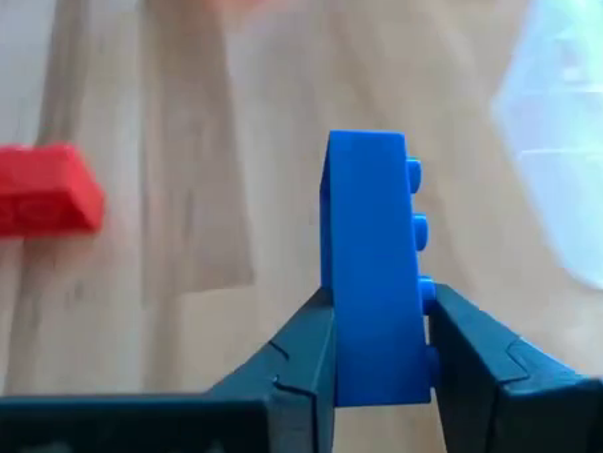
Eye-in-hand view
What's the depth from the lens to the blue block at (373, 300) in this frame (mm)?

91

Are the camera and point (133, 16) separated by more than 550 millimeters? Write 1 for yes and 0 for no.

0

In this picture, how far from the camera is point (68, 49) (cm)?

23.8

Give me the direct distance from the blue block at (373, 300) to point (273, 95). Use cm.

16.8

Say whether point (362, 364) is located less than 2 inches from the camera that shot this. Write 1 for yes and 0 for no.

0

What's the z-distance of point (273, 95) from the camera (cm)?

23.3

